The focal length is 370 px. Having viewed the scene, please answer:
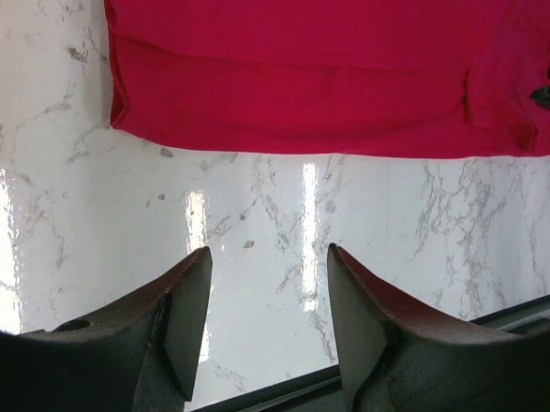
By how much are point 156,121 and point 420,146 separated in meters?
0.282

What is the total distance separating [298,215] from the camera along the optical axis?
345 millimetres

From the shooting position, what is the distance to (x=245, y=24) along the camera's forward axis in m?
0.297

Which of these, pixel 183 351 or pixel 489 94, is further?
pixel 489 94

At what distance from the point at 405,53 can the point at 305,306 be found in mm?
283

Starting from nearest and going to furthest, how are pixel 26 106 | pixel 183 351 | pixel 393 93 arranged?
pixel 183 351
pixel 26 106
pixel 393 93

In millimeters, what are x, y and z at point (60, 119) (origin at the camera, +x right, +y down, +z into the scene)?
(-144, -58, 242)

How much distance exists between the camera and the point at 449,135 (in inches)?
16.96

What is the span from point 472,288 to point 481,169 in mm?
163

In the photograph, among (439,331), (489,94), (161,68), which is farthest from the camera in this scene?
(489,94)

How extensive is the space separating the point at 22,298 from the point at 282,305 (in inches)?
8.18

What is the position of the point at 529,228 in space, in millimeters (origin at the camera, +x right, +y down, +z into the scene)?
(391, 34, 561)

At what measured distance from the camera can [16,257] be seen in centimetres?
23.6

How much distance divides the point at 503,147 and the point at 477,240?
129 millimetres

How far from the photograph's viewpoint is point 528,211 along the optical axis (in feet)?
1.820

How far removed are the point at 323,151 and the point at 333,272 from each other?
0.226 m

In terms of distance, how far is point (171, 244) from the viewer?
0.288 metres

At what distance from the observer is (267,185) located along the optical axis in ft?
1.069

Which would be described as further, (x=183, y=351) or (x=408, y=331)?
(x=183, y=351)

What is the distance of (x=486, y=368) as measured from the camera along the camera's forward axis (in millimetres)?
44

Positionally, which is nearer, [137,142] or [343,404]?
[137,142]

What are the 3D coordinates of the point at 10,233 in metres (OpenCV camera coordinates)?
(-0.172, 0.018, 0.234)

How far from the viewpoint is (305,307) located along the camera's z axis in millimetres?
360
